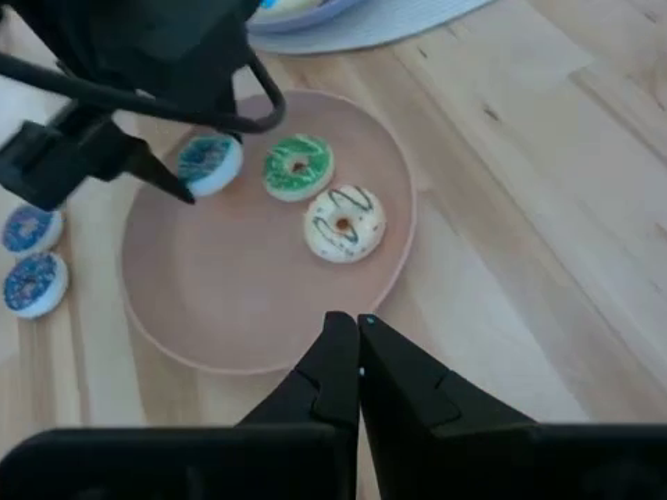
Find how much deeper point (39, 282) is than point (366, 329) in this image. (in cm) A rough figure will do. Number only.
22
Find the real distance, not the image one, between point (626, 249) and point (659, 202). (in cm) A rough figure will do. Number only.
3
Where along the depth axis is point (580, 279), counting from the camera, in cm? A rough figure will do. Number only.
24
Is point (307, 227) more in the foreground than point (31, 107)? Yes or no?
Yes.
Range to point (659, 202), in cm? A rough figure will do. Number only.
25
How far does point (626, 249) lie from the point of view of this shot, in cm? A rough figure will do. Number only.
24
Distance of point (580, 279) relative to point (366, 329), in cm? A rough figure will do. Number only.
19
